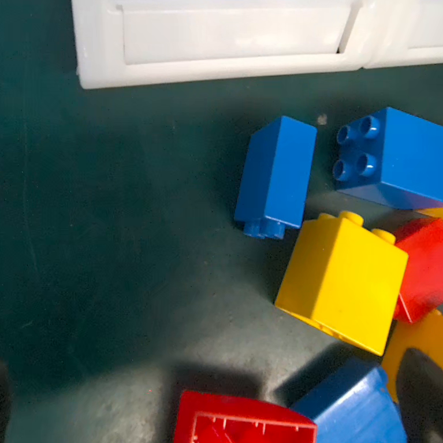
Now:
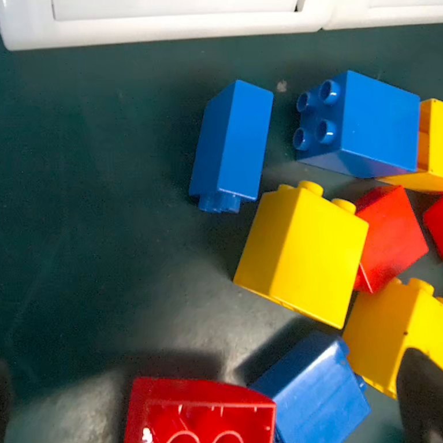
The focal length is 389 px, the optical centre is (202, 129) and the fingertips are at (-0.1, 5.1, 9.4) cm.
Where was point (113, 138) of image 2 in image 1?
[168, 166]
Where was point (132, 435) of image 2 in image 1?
out of view
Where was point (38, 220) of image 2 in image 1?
[100, 239]
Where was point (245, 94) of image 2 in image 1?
[290, 129]
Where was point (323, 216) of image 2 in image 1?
[363, 246]
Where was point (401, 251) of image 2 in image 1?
[441, 283]
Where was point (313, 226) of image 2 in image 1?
[354, 254]
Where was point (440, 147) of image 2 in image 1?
out of view
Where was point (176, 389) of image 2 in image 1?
[221, 404]
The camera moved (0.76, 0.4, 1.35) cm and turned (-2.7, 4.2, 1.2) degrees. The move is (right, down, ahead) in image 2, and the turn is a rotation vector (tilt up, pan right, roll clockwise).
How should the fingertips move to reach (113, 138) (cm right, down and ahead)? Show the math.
In image 1: (168, 166)
Lens distortion: small
Corrected for the turn = (168, 166) rotated by (2.7, -4.2, -1.2) degrees = (140, 149)
Shift in x = 140 - 113 = 27 px
Pixels from centre = 140 - 202 = -62 px
Depth = (focal length * move right - pixels from centre * move ahead) / shift = (389 * 0.76 - (-62) * 1.35) / 27 = (295.64 - (-83.7)) / 27 = 379.34 / 27 = 14.0 cm
Right of the camera = (x - centre x) * depth / focal length = (113 - 202) * 14.0 / 389 = -3.2 cm
Down from the camera = (y - centre y) * depth / focal length = (138 - 129) * 14.0 / 389 = 0.3 cm
Offset = (right, down, depth) - fingertips = (-3.2, 0.3, 14.0) - (-0.1, 5.1, 9.4) = (-3.1, -4.8, 4.6) cm
Is that point where the fingertips would close? no
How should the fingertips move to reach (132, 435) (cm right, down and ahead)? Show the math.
In image 1: out of view, so can't triangulate
Depth by eye ≈ 12.4 cm
Right of the camera ≈ -2.2 cm
Down from the camera ≈ 9.1 cm
Offset = (right, down, depth) - fingertips = (-2.2, 9.1, 12.4) - (-0.1, 5.1, 9.4) = (-2.1, 4.0, 3.0) cm
Is that point where the fingertips would close? no
